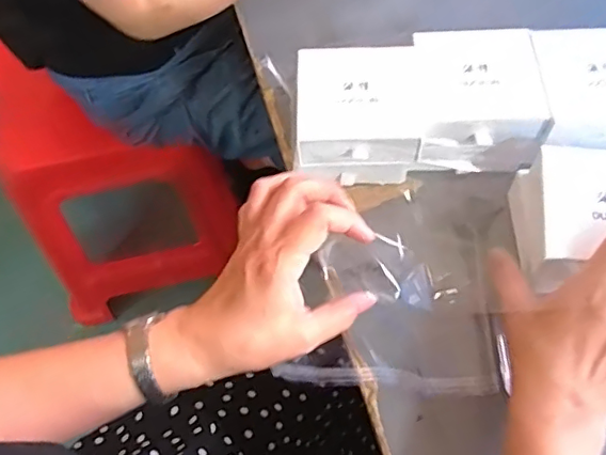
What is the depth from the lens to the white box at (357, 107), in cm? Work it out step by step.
Edges: (357, 47), (357, 184)
Actual span across the line of sight ~ 11.0 cm
Span in the image = 184 - 47 = 137 px
Focal length ~ 590 px
Distance from the camera = focal length * actual span / span in the image = 590 * 11.0 / 137 = 47.4 cm
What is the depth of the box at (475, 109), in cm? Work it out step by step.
Edges: (482, 30), (482, 171)
Actual span across the line of sight ~ 11.3 cm
Span in the image = 171 - 30 = 141 px
Distance from the camera = focal length * actual span / span in the image = 590 * 11.3 / 141 = 47.3 cm
